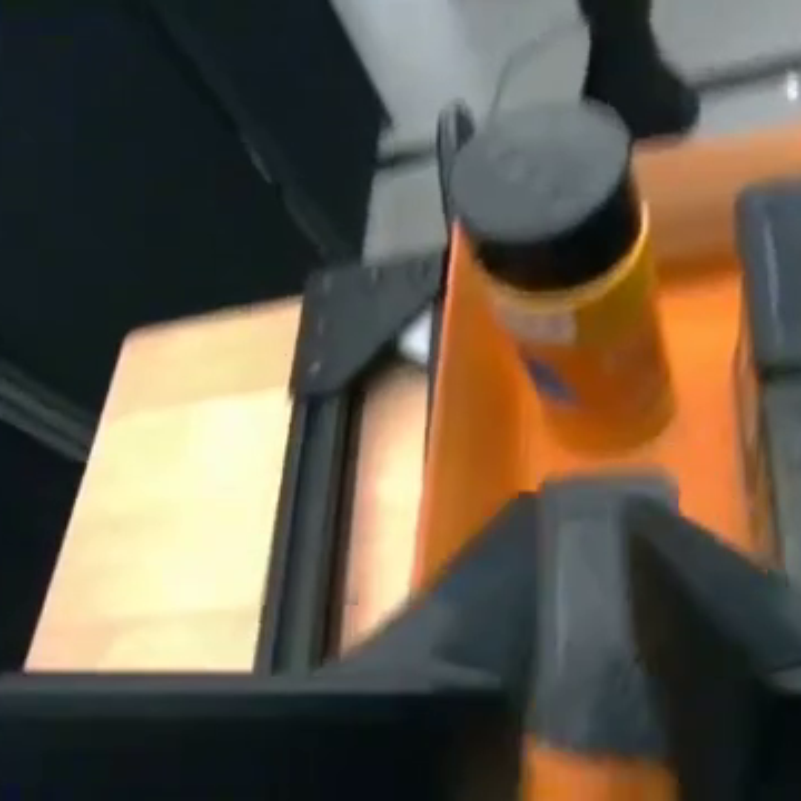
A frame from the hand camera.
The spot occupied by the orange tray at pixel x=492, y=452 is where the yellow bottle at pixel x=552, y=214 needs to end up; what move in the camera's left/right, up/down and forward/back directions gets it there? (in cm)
left 1.5 centimeters, down 5.7 centimeters and forward 6.7 centimeters
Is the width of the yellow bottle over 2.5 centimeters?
yes
